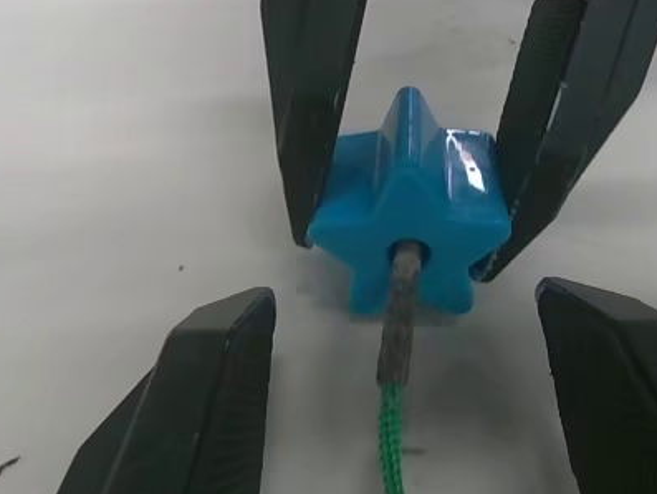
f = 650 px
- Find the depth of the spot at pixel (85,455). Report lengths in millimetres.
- 66 millimetres
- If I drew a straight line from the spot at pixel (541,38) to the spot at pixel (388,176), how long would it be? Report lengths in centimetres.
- 3.6 centimetres
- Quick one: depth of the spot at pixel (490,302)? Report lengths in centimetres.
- 11.8 centimetres
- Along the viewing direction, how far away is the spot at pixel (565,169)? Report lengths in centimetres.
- 10.5 centimetres
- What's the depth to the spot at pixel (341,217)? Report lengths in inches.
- 4.2 inches
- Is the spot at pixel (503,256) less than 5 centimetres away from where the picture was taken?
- no
